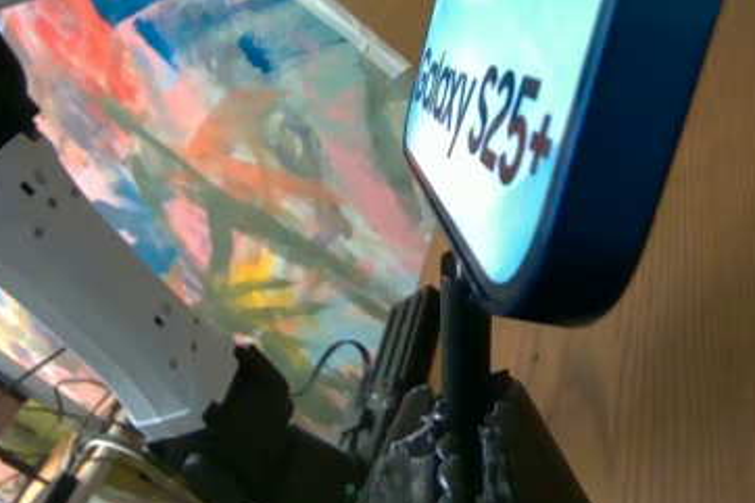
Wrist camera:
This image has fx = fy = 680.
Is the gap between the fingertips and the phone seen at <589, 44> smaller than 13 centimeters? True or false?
true
